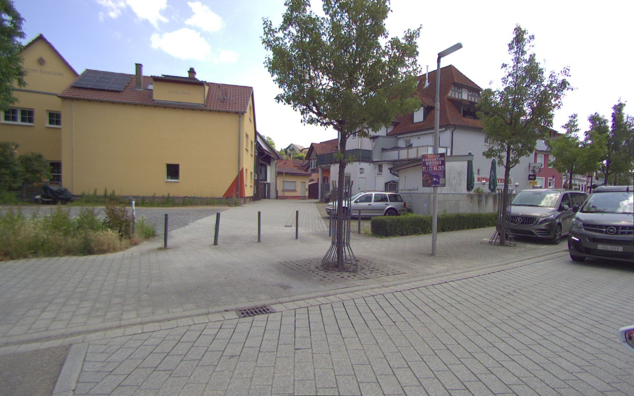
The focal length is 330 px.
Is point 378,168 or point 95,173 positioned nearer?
point 95,173

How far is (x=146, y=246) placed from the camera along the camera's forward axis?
28.2 feet

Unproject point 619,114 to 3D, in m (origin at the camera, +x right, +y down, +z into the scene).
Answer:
(17.27, -4.77, 18.68)

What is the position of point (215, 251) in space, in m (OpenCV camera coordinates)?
(-2.63, 1.25, 8.26)

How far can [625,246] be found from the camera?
763 cm

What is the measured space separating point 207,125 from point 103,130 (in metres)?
6.73

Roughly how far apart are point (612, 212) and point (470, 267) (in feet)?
13.9

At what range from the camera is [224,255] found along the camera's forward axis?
7844mm

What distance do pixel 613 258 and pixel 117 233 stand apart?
1327 cm

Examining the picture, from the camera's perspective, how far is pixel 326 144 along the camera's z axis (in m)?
57.1

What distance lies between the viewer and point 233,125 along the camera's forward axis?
79.5 feet

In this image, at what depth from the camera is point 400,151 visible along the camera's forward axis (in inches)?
1189

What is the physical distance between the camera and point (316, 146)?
55.5m

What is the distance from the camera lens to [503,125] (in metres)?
11.4

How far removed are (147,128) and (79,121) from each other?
410 cm

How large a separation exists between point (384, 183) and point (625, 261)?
2259 cm

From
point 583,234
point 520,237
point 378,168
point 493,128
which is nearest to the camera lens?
point 583,234

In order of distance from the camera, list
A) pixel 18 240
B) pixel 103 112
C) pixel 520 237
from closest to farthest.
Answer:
pixel 18 240 < pixel 520 237 < pixel 103 112

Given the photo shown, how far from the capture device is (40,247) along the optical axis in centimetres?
754

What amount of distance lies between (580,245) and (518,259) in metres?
1.72

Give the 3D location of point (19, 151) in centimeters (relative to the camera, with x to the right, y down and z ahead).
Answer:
(-1970, -310, 2140)

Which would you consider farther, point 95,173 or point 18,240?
point 95,173
